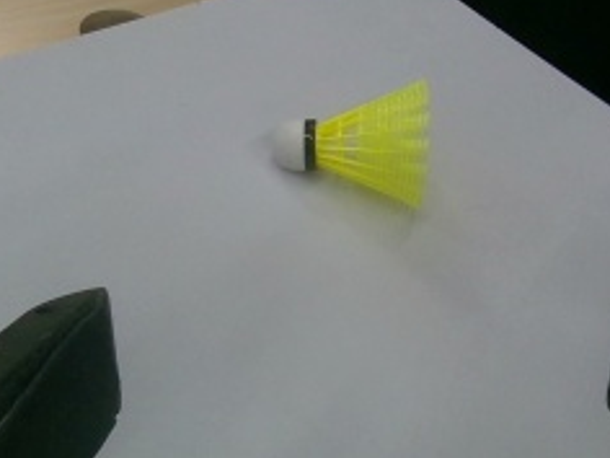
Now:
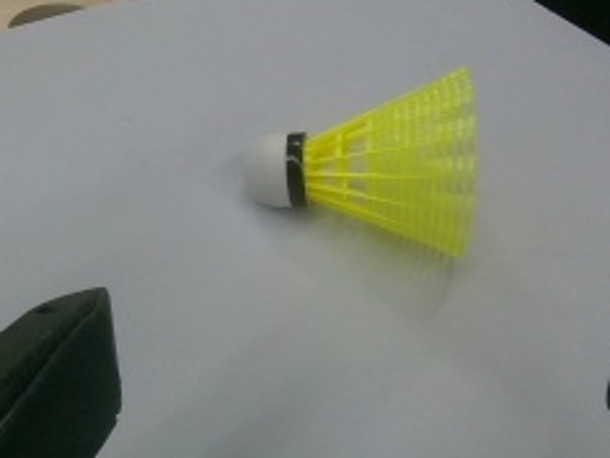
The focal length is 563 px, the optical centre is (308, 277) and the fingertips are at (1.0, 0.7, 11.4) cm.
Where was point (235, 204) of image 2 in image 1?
[263, 168]
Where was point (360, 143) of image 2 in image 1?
[354, 128]
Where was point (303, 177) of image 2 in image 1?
[315, 149]
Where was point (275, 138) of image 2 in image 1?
[295, 122]
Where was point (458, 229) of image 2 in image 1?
[417, 186]
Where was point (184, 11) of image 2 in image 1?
[221, 22]
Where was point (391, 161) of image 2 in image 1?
[374, 141]
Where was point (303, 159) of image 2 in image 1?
[315, 137]
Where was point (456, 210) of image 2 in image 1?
[415, 174]
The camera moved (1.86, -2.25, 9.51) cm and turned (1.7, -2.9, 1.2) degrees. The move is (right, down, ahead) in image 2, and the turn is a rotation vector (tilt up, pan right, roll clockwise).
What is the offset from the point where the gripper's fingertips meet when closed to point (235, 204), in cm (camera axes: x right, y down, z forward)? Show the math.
Match in image 1: (263, 168)
Lens distortion: small
Corrected for the turn = (263, 168) rotated by (-1.7, 2.9, -1.2) degrees = (290, 186)
Parallax in x = 290 - 235 = 55 px
Pixels from centre = 290 - 308 = -18 px
Depth = (focal length * move right - pixels from centre * move ahead) / parallax = (563 * 1.86 - (-18) * 9.51) / 55 = (1047.18 - (-171.18)) / 55 = 1218.36 / 55 = 22.2 cm
Right of the camera = (x - centre x) * depth / focal length = (235 - 308) * 22.2 / 563 = -2.9 cm
Down from the camera = (y - centre y) * depth / focal length = (204 - 277) * 22.2 / 563 = -2.9 cm
From the fingertips = (right, down, depth) - fingertips = (-2.9, -2.9, 22.2) - (1.0, 0.7, 11.4) = (-3.9, -3.6, 10.8) cm
Is that point where the fingertips would close? no
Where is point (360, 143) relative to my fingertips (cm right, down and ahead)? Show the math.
Match in image 1: (354, 128)
Lens distortion: small
Corrected for the turn = (354, 128) rotated by (-1.7, 2.9, -1.2) degrees = (379, 144)
Parallax in x = 379 - 360 = 19 px
Pixels from centre = 379 - 308 = 71 px
Depth = (focal length * move right - pixels from centre * move ahead) / parallax = (563 * 1.86 - 71 * 9.51) / 19 = (1047.18 - 675.21) / 19 = 371.97 / 19 = 19.6 cm
Right of the camera = (x - centre x) * depth / focal length = (360 - 308) * 19.6 / 563 = 1.8 cm
Down from the camera = (y - centre y) * depth / focal length = (143 - 277) * 19.6 / 563 = -4.7 cm
From the fingertips = (right, down, depth) - fingertips = (1.8, -4.7, 19.6) - (1.0, 0.7, 11.4) = (0.8, -5.4, 8.2) cm
Is that point where the fingertips would close? no
